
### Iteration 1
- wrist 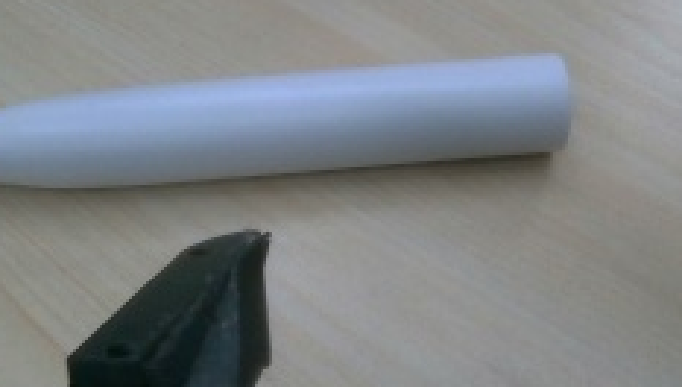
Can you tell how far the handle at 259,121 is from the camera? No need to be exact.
Approximately 163 millimetres.

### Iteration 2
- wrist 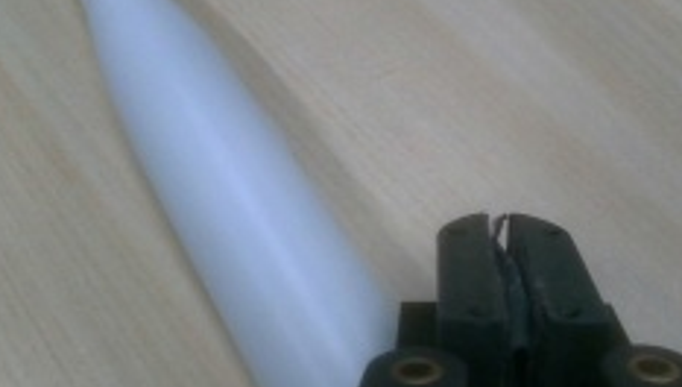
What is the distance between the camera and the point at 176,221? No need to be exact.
122 millimetres or so.
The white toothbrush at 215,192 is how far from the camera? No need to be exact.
It's roughly 101 millimetres from the lens.
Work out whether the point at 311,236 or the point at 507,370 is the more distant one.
The point at 311,236, by depth.

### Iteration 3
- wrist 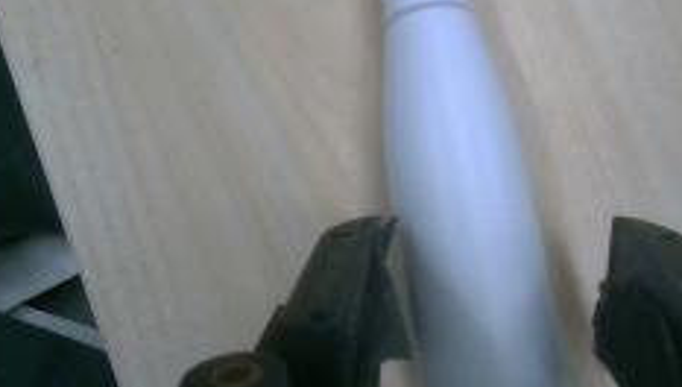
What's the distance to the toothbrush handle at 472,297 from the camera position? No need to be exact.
I'd say 88 millimetres.

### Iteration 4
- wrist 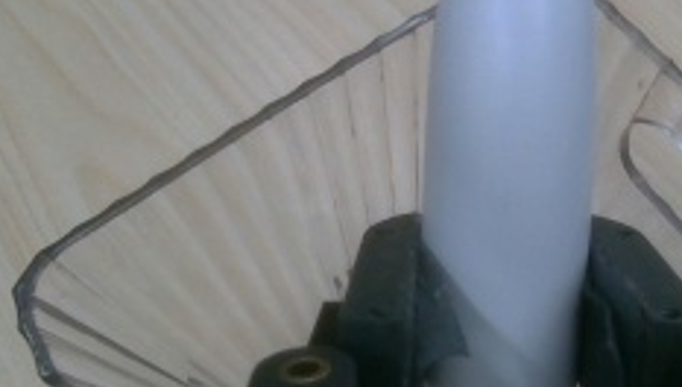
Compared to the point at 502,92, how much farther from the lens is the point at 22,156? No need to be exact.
Roughly 147 millimetres farther from the camera.

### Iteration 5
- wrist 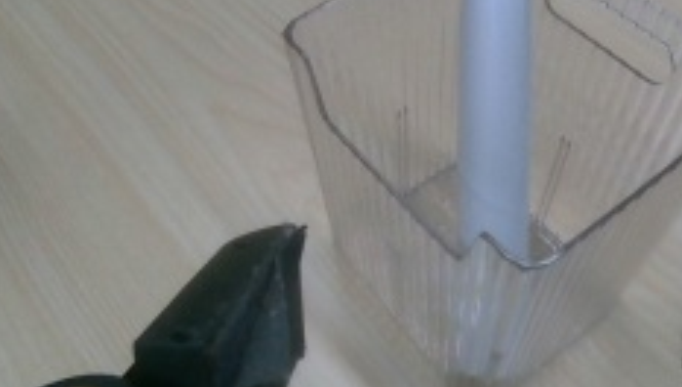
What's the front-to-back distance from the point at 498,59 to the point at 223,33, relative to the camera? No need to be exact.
By about 175 millimetres.
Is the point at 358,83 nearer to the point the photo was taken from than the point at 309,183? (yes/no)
yes
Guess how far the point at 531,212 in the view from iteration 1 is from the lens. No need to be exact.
158 millimetres from the camera.
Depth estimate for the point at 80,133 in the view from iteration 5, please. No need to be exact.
326 millimetres, roughly.
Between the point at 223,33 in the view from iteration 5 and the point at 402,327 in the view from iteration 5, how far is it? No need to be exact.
Best guess: 205 millimetres.
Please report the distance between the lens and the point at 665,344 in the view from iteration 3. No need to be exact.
71 millimetres.
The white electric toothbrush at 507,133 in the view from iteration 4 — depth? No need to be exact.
Looks like 82 millimetres.
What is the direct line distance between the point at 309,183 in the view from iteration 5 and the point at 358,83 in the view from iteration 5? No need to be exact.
About 80 millimetres, straight-line.
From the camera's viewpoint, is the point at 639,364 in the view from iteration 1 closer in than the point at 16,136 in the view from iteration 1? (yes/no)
yes
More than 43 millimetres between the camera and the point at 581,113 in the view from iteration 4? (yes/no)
yes
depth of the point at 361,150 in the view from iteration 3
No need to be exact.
The depth is 127 millimetres.
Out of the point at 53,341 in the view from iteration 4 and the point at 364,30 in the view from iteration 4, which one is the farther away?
The farther one is the point at 364,30 in the view from iteration 4.
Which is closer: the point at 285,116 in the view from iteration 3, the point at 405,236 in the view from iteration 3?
The point at 405,236 in the view from iteration 3 is the nearer one.
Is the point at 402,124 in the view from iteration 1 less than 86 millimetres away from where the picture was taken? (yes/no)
no
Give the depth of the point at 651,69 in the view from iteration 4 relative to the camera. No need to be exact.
227 millimetres or so.
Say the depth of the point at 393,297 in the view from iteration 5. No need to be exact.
236 millimetres from the camera.
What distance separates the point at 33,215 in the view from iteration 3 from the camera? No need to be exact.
It's roughly 205 millimetres from the lens.
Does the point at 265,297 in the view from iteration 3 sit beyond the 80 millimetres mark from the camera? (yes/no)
yes
